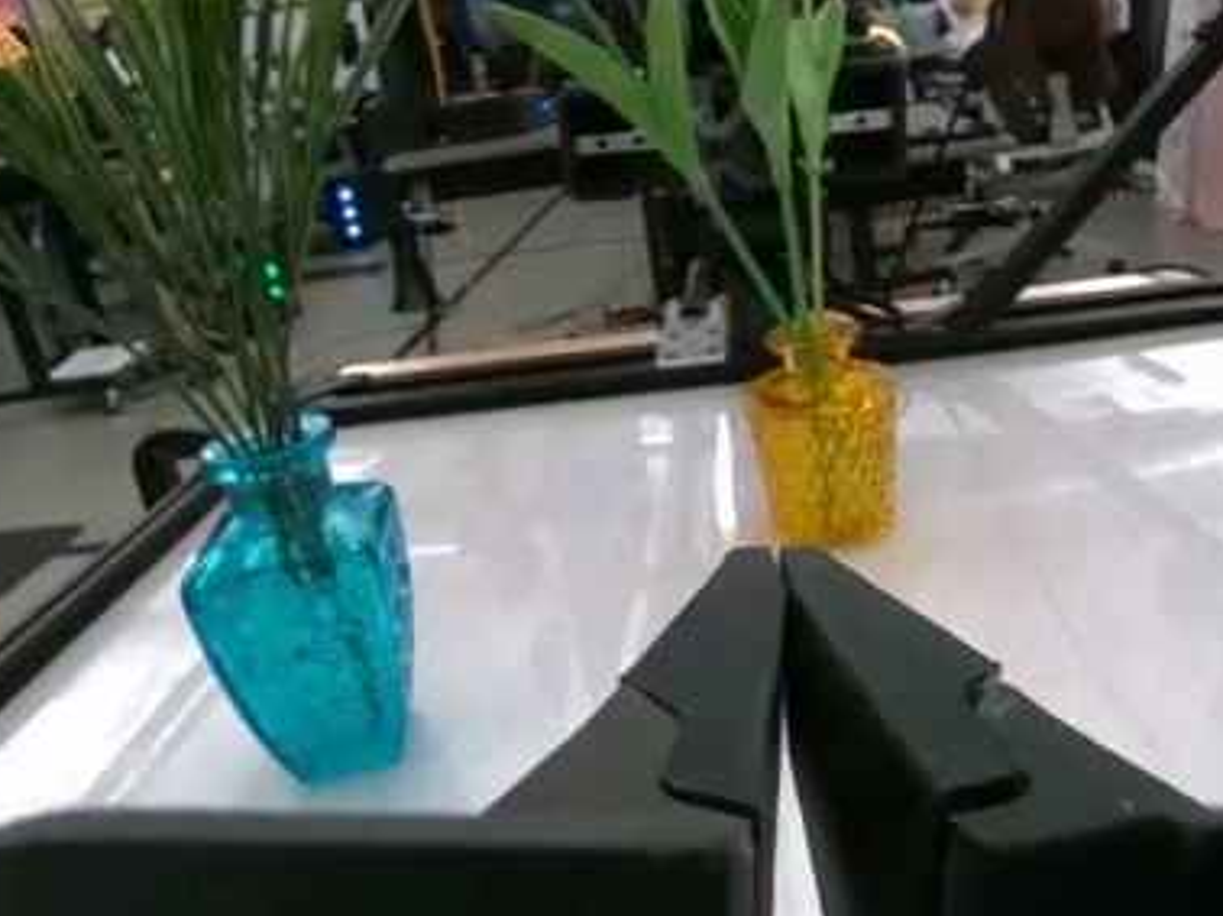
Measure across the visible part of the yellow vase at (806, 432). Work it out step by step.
Actual span ~ 6.6 cm
Endpoints: (755, 432), (894, 432)
Span in the image = 894 - 755 = 139 px
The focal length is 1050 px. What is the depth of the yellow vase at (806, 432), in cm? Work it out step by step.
Depth = focal length * actual span / span in the image = 1050 * 6.6 / 139 = 49.9 cm
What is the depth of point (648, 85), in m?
0.448
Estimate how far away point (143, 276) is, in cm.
31.9
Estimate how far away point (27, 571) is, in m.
2.800
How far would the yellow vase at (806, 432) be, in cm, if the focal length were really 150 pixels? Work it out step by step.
Depth = focal length * actual span / span in the image = 150 * 6.6 / 139 = 7.1 cm
